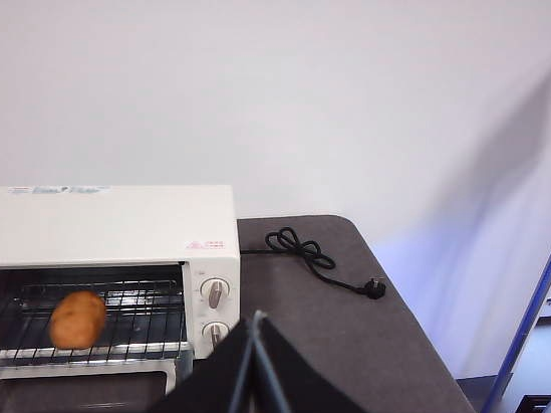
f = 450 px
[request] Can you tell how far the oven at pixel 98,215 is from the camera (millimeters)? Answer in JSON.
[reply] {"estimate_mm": 637}
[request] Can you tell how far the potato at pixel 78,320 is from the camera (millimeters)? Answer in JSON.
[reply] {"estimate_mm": 564}
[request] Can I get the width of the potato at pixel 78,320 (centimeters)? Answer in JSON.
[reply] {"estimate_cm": 6.5}
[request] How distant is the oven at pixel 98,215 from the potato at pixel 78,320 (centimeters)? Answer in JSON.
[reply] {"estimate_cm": 15.2}
